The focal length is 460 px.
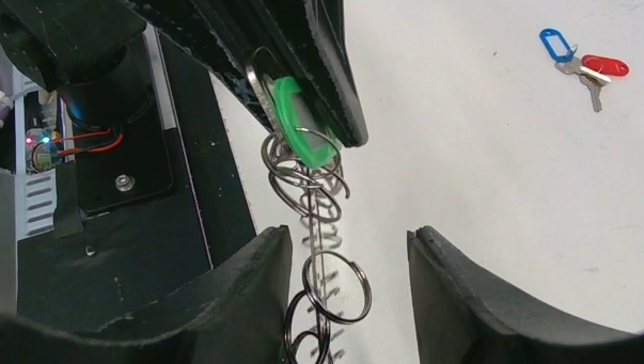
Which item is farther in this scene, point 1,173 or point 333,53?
point 1,173

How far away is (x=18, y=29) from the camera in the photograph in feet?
0.965

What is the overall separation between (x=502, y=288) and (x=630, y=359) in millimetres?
55

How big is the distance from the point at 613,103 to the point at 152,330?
468 millimetres

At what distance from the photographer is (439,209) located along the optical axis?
0.359 metres

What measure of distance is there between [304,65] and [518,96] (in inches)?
14.50

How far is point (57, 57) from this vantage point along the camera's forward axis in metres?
0.300

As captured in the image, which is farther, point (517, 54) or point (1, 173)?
point (517, 54)

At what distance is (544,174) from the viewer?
375 mm

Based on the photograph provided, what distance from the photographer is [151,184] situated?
0.366 metres

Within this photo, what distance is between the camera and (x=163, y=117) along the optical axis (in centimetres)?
41.1

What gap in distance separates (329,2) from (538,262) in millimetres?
285

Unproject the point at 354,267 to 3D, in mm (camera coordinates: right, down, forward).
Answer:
(23, 61, 330)

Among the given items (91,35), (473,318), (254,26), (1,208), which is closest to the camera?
(473,318)

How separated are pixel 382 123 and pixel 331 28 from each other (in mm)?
282

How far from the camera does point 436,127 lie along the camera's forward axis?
1.314ft

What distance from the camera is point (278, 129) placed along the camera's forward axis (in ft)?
0.341

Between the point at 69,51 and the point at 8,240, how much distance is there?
6.01 inches

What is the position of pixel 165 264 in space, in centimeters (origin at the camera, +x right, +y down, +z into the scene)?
(-11.2, 5.9, 33.9)

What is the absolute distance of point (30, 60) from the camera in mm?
301

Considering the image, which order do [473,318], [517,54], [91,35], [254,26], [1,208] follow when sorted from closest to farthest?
1. [473,318]
2. [254,26]
3. [91,35]
4. [1,208]
5. [517,54]

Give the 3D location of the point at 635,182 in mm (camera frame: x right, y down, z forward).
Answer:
(265, 0, 370)

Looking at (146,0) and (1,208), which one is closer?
(146,0)
